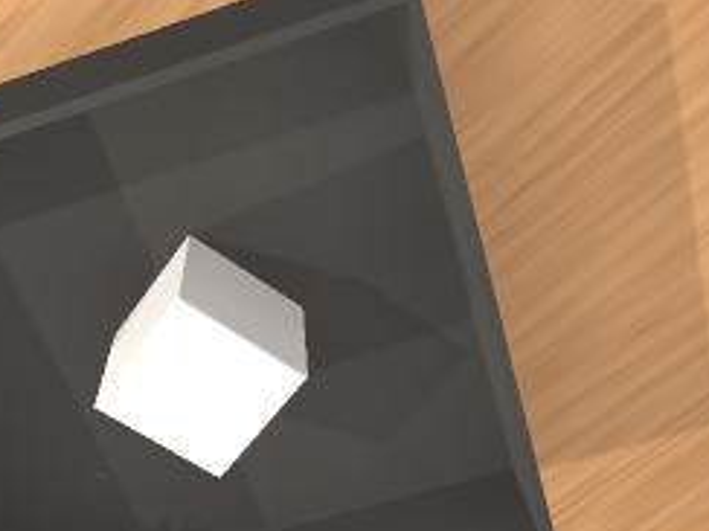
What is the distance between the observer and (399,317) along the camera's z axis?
263mm

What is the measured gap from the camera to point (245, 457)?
0.28m

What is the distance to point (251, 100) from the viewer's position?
23.3 cm

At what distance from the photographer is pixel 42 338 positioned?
0.26 m

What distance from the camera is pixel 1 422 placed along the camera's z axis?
26.6cm

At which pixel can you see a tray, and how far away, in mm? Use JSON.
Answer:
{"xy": [36, 274], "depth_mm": 248}

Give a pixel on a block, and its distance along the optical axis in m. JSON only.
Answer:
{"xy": [204, 358], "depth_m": 0.220}

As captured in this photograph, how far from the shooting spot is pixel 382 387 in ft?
0.89

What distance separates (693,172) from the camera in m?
0.26
